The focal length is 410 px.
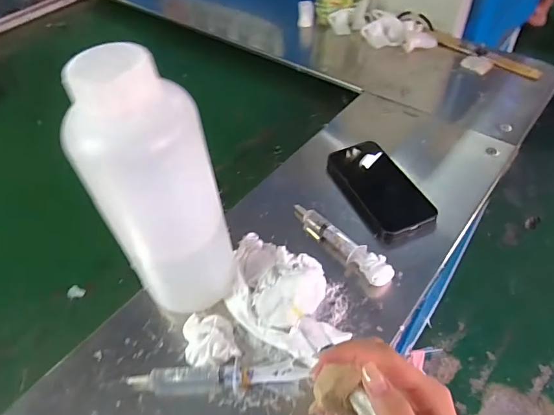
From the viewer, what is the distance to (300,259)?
0.404m

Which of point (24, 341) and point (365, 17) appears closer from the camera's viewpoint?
point (24, 341)

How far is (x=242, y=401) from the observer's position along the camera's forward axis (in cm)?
35.9

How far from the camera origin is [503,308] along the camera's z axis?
4.062 feet

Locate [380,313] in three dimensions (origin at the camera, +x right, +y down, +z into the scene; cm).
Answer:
(10.1, 10.4, 40.6)

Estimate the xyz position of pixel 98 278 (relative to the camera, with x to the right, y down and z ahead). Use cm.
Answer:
(-21.2, 8.4, 49.1)

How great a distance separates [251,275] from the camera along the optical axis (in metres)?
0.415

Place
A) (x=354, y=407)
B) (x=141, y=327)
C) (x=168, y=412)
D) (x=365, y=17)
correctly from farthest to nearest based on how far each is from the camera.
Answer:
(x=365, y=17)
(x=141, y=327)
(x=168, y=412)
(x=354, y=407)

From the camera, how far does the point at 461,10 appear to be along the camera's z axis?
70.9 centimetres

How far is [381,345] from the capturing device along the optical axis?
0.265 m

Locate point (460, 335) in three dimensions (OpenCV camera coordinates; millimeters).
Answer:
(506, 352, 1142)

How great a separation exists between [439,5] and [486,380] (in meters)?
0.911

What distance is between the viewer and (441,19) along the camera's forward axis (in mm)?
735

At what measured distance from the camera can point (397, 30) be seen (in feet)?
2.333

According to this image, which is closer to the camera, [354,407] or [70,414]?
[354,407]

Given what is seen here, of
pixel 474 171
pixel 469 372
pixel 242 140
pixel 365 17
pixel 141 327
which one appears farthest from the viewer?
pixel 469 372

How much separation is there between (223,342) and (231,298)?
46 mm

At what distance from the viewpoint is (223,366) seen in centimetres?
36.2

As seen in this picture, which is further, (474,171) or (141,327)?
(474,171)

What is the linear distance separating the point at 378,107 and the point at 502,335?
2.859ft

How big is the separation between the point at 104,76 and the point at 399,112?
450 millimetres

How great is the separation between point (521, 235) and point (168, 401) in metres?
1.193

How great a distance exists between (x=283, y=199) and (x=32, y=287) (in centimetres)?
31.7
